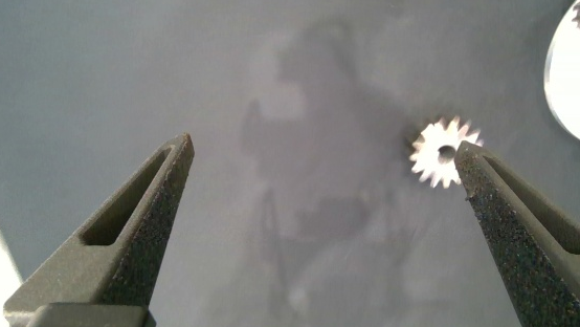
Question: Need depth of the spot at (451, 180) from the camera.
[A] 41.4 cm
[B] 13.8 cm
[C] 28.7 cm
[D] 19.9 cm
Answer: C

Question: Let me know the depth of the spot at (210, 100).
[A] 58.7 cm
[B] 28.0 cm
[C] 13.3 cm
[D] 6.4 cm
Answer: B

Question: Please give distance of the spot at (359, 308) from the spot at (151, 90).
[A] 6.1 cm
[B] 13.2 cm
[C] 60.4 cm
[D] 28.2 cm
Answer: D

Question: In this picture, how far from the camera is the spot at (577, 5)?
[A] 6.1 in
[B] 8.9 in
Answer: B

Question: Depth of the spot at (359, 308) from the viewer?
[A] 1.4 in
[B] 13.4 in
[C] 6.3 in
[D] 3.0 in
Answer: B

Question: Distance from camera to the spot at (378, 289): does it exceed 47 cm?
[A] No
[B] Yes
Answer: A

